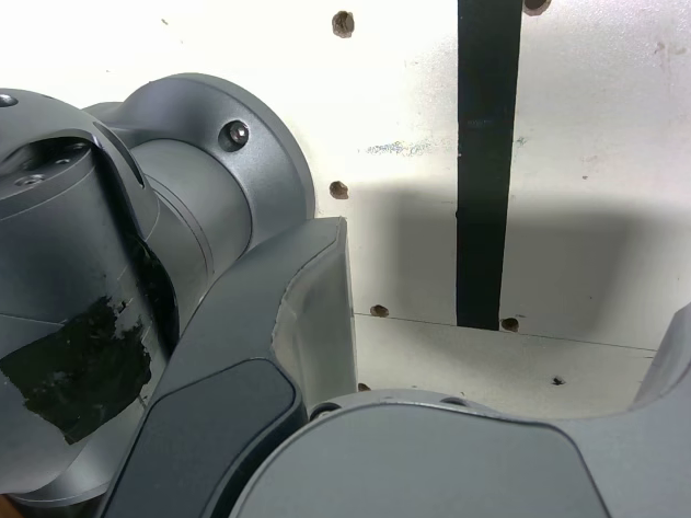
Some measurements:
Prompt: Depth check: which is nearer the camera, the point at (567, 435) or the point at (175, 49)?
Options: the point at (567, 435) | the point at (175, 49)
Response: the point at (567, 435)

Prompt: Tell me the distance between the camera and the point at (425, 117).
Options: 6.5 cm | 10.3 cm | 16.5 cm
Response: 16.5 cm

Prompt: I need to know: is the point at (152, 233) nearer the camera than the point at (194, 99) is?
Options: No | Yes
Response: Yes

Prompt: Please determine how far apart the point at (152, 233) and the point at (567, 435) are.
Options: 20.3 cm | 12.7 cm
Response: 12.7 cm

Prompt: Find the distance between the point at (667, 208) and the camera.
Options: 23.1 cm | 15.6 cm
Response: 15.6 cm

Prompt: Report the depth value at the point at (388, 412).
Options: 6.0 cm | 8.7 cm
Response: 6.0 cm

